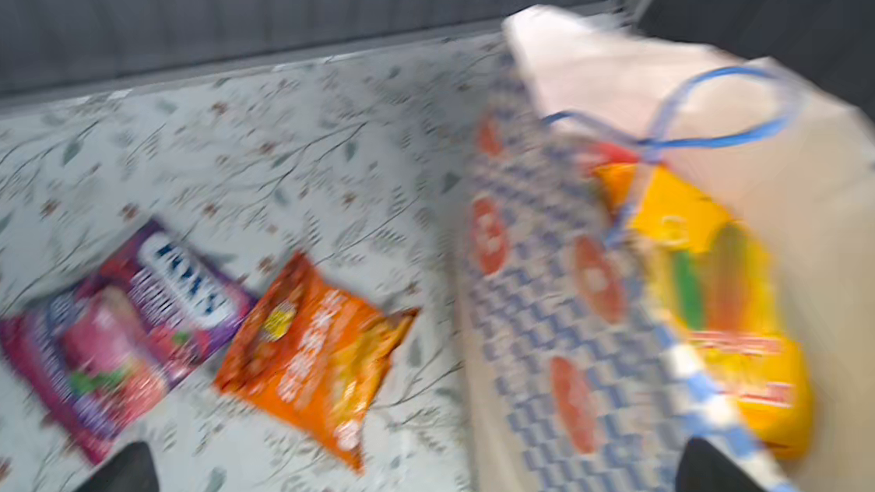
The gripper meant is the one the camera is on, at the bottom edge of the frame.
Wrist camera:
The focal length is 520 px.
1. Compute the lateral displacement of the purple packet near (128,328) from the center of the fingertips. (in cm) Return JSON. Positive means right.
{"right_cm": -22.5}
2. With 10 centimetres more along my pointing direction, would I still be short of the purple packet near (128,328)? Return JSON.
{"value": true}
